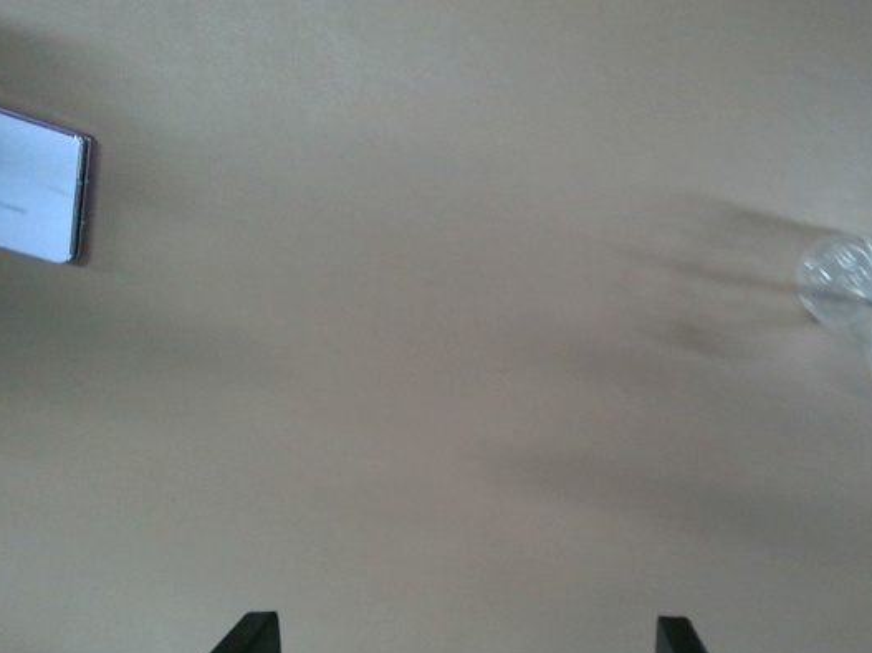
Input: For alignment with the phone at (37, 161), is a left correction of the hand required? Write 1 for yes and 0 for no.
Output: 1
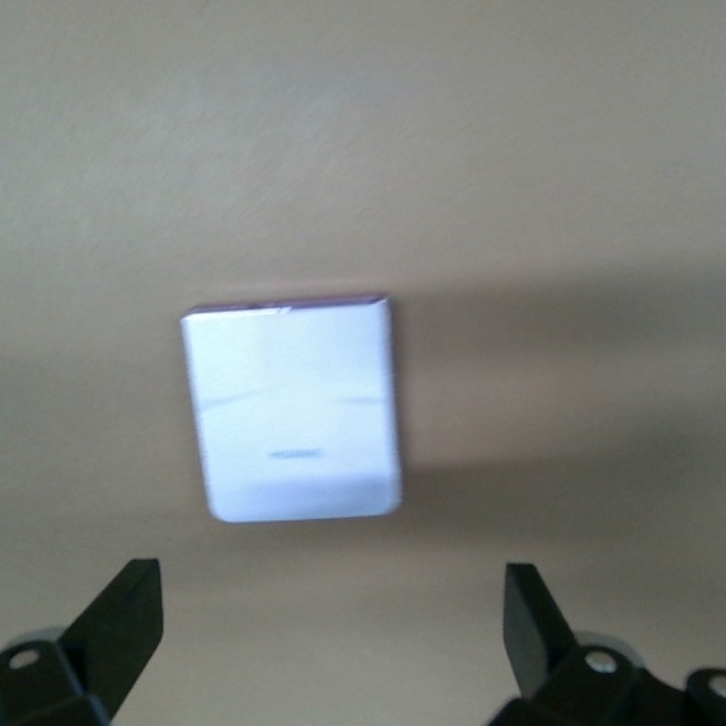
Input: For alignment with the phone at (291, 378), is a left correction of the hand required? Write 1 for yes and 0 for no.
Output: 1
